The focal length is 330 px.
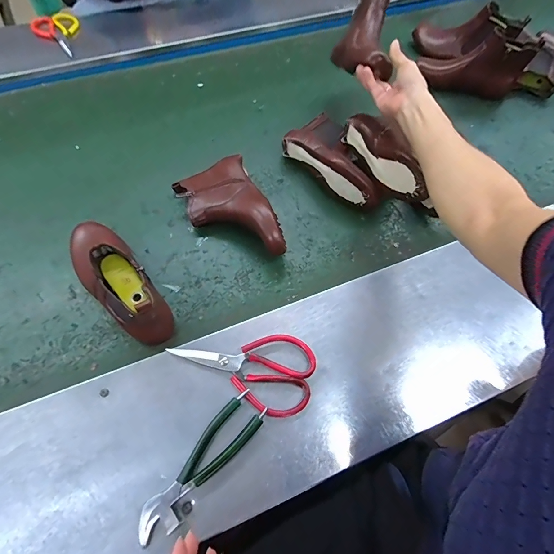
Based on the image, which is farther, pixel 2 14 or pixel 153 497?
pixel 2 14

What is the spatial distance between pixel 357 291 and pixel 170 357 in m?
0.30

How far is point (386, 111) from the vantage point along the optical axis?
1.626ft

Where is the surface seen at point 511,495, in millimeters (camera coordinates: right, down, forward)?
(137, 127, 189)

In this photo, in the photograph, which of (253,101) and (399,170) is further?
(253,101)

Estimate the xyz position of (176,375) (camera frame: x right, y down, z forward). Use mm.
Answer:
(-140, 138, 453)

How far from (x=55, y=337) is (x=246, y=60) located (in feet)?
2.51

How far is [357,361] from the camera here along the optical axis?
1.542 feet

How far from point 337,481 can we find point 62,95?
0.94 metres

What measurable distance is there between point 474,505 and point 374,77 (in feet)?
1.92

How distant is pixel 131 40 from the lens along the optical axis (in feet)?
3.07

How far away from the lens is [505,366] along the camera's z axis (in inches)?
18.04

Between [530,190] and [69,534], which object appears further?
[530,190]

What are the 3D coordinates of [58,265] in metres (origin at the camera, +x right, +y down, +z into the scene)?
(-0.373, -0.020, 0.555)

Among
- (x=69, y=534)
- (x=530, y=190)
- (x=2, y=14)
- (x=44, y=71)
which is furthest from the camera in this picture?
(x=2, y=14)

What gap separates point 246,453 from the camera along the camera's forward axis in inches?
16.57

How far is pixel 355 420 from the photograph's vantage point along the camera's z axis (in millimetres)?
438

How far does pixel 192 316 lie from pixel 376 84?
1.571 feet

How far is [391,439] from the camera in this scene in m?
0.42

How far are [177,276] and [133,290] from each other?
14.2 cm

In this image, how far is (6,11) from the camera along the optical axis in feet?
4.13

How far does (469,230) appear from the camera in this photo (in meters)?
0.36

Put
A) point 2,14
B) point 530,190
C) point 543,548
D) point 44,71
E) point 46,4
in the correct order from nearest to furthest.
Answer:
1. point 543,548
2. point 530,190
3. point 44,71
4. point 46,4
5. point 2,14
